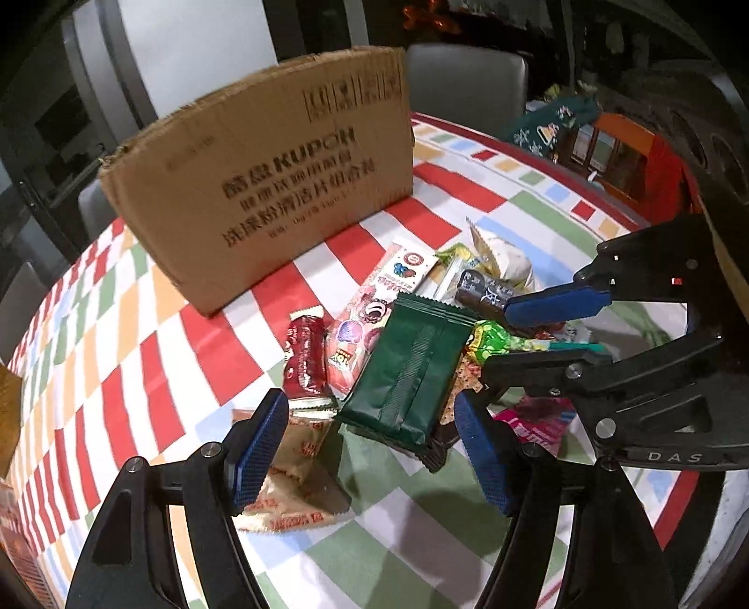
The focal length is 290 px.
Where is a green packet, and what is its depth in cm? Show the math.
Position in the image: (407, 370)
Edges: (372, 355), (449, 385)
Apparent size = sqrt((449 - 372)^2 + (385 - 355)^2) = 83 px
True size ≈ 4.5 cm
Distance from the camera = focal length * true size / apparent size = 290 * 4.5 / 83 = 15.7 cm
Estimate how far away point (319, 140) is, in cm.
17.0
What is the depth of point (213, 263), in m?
0.186
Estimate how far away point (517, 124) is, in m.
0.477
